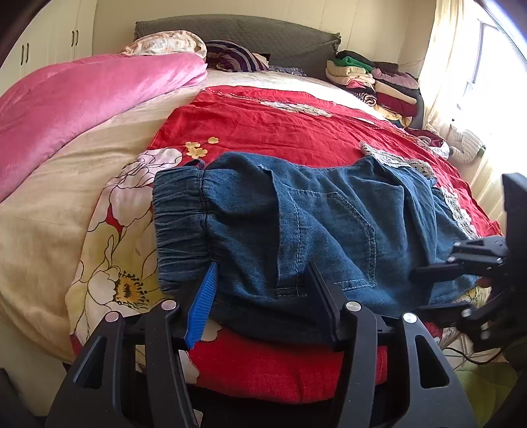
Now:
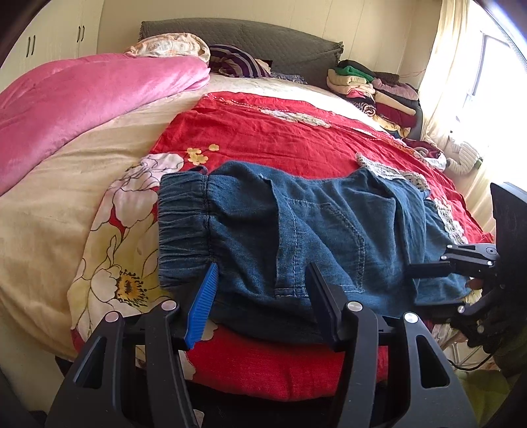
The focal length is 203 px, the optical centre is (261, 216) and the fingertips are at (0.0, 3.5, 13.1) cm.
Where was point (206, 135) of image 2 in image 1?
[205, 128]
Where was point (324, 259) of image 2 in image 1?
[330, 254]
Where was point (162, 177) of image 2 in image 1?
[156, 175]
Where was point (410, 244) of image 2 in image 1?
[422, 231]
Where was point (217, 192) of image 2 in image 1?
[213, 189]
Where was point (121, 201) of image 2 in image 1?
[118, 199]
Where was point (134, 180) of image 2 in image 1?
[131, 177]
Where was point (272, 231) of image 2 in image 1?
[273, 227]
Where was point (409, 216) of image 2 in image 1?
[418, 204]
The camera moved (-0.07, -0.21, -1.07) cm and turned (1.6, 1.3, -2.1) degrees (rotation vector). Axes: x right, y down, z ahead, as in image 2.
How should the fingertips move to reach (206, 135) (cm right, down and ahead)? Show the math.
In image 1: (205, 128)
Lens distortion: small
Corrected for the turn = (205, 128) rotated by (-1.6, -1.3, 2.1) degrees = (204, 132)
Parallax in y = 132 - 135 = -3 px, too small to triangulate
Estimated depth ≈ 30.0 cm
Right of the camera ≈ -8.9 cm
Down from the camera ≈ -13.1 cm
Offset = (right, down, depth) - fingertips = (-8.9, -13.1, 30.0) - (0.0, 3.5, 13.1) = (-8.9, -16.6, 16.9) cm
Between the fingers? no
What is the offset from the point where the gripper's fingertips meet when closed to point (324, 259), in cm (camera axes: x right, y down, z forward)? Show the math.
In image 1: (330, 254)
Lens distortion: small
Corrected for the turn = (330, 254) rotated by (-1.6, -1.3, 2.1) degrees = (324, 262)
Parallax in y = 262 - 259 = 3 px, too small to triangulate
Estimated depth ≈ 14.3 cm
Right of the camera ≈ 4.6 cm
Down from the camera ≈ 3.2 cm
Offset = (right, down, depth) - fingertips = (4.6, 3.2, 14.3) - (0.0, 3.5, 13.1) = (4.6, -0.3, 1.2) cm
Between the fingers? maybe
